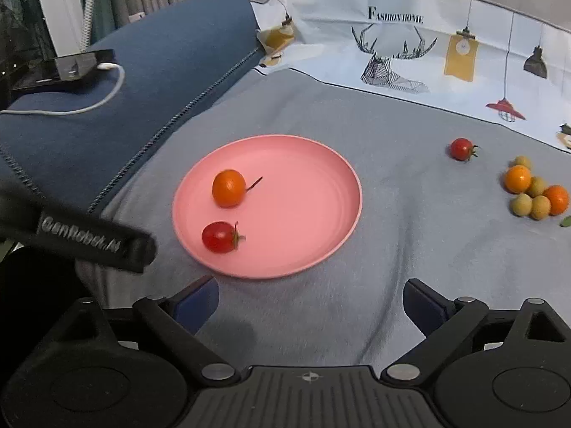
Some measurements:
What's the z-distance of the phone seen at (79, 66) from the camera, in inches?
about 10.7 in
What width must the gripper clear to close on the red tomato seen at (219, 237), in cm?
about 3.6 cm
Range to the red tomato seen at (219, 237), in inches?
about 11.3 in
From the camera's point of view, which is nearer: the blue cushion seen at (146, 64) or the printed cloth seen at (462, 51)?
the blue cushion
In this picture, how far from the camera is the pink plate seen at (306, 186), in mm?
about 357 mm
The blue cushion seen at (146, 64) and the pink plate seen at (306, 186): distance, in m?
about 0.269 m
